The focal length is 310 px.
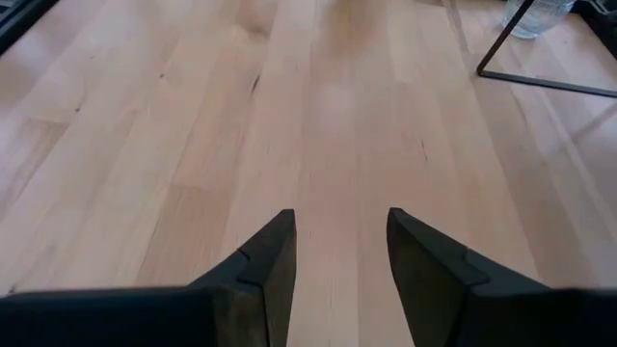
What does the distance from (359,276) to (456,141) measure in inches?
6.80

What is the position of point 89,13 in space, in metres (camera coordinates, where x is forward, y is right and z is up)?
(0.335, -0.236, 0.173)

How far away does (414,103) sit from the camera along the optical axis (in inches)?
12.78

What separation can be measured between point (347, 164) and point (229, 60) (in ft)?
0.55

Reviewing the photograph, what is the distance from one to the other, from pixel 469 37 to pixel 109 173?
0.45 metres

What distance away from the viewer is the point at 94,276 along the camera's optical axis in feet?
0.62

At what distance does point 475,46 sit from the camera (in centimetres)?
40.6

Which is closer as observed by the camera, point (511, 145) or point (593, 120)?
point (511, 145)

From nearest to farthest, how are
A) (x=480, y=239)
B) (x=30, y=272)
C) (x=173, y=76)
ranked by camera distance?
(x=30, y=272)
(x=480, y=239)
(x=173, y=76)

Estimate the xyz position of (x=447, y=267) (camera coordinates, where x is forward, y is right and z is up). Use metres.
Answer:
(0.067, 0.030, -0.020)

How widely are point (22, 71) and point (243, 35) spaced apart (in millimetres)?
207

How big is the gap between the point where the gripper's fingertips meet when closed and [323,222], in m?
0.12

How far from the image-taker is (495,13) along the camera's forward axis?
0.47 metres

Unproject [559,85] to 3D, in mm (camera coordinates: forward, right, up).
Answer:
(380, 310, 108)

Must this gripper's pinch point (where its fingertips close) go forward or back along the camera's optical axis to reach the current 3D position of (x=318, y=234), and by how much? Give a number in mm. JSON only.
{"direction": "forward", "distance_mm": 118}

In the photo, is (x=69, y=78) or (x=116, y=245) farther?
(x=69, y=78)

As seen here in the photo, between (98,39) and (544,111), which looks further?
(544,111)

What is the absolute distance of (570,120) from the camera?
0.34m

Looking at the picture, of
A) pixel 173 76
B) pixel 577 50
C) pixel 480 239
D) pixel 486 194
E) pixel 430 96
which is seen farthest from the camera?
pixel 577 50

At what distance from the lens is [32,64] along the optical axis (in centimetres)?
28.3

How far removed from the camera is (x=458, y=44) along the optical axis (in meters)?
0.40

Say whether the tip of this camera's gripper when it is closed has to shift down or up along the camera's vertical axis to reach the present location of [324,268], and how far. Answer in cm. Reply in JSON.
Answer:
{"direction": "down", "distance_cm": 4.6}

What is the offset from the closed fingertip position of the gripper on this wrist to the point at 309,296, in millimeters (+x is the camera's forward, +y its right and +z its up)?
(92, -9, -60)

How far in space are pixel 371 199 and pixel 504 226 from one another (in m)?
0.11

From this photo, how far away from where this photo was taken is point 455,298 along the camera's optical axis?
2.52 inches

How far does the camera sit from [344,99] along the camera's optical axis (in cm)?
31.3

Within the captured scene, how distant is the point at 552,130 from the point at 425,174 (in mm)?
177
